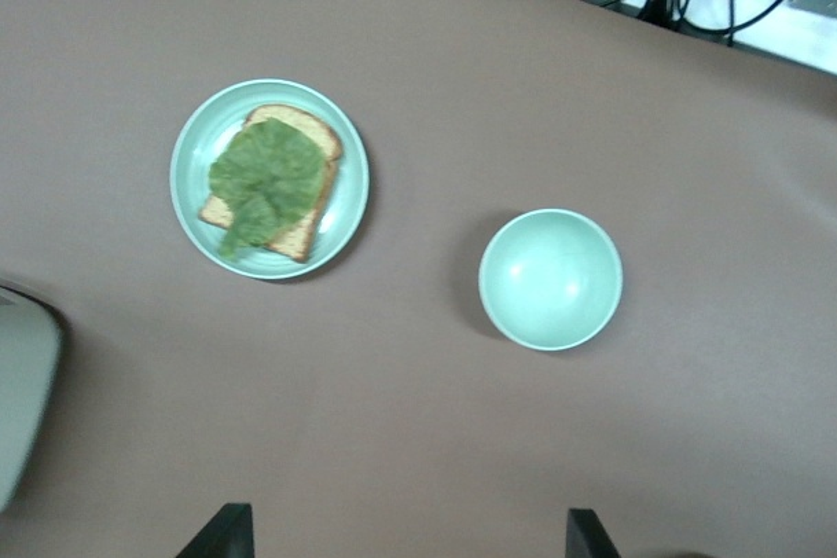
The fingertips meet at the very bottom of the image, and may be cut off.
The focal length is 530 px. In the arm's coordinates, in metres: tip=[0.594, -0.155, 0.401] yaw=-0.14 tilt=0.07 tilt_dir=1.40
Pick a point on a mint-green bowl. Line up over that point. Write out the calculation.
Mint-green bowl: pixel (551, 268)
Where the gripper would land: (434, 386)
Gap right in the picture ≈ 0.124 m
Gap up in the picture ≈ 0.122 m
Picture right, in the arm's axes = (cos(yaw), sin(yaw)) = (cos(-0.14), sin(-0.14)) = (0.990, -0.140)
Picture up, in the arm's axes = (-sin(yaw), cos(yaw)) = (0.140, 0.990)
Move = gap right × picture right + gap up × picture up = 0.124 × (0.990, -0.140) + 0.122 × (0.140, 0.990) = (0.140, 0.103) m
New position = tip + move = (0.594, -0.155) + (0.140, 0.103) = (0.734, -0.052) m
Distance to move = √(0.140² + 0.103²) = 0.174 m
Lined up already (within 0.02 m)? 0.174 ≥ 0.02, so no
